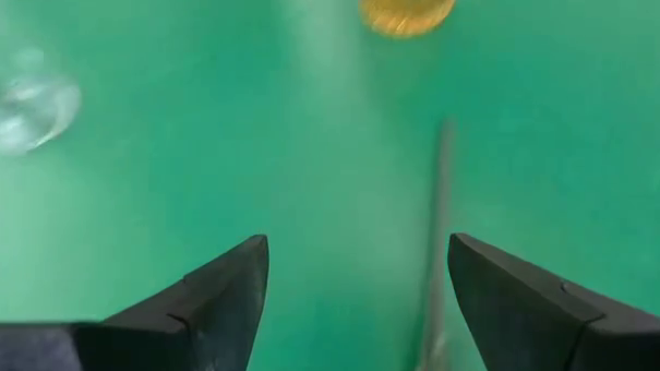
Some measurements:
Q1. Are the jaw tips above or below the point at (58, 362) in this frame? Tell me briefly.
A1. The jaw tips appear above the point at (58, 362) in the frame.

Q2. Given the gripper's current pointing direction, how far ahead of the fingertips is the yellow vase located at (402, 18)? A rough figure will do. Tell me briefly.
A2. 6 inches more.

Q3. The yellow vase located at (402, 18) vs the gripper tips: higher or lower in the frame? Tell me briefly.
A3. In the frame, the yellow vase located at (402, 18) appears higher than the gripper tips.

